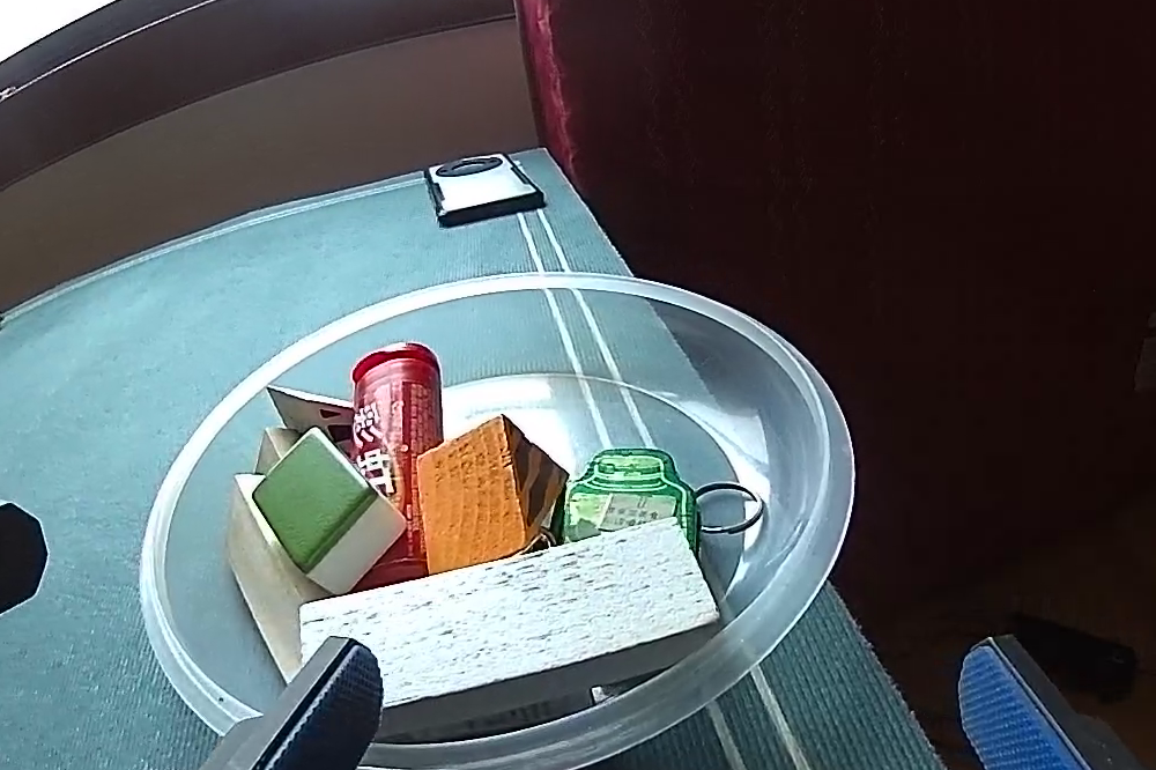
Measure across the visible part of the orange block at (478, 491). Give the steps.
Physical size ≈ 3.9 cm
Edge pixels: (422, 505), (564, 472)
Apparent size = √((564 - 422)² + (505 - 472)²) = 146 px
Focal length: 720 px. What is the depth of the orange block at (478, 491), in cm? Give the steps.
Distance from the camera = focal length × physical size / apparent size = 720 × 3.9 / 146 = 19.2 cm
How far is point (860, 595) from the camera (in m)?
0.920
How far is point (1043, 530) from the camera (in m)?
1.002
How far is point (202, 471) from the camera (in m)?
0.211
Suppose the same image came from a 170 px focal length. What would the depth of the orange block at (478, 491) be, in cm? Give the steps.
Distance from the camera = focal length × physical size / apparent size = 170 × 3.9 / 146 = 4.5 cm
